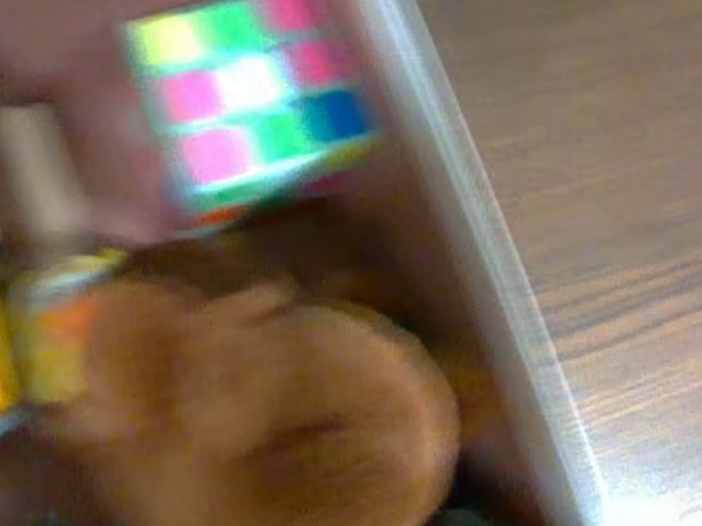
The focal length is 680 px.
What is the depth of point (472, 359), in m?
0.19
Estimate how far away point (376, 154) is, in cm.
21.2
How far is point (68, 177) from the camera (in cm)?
24.3
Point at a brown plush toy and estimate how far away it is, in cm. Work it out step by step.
Pixel: (267, 407)
Edges: (86, 388), (424, 521)
Size in pixels = √((424 − 86)² + (521 − 388)²) = 363 px
Actual size ≈ 9.2 cm
Distance = focal length × actual size ÷ size in pixels = 680 × 9.2 ÷ 363 = 17.2 cm
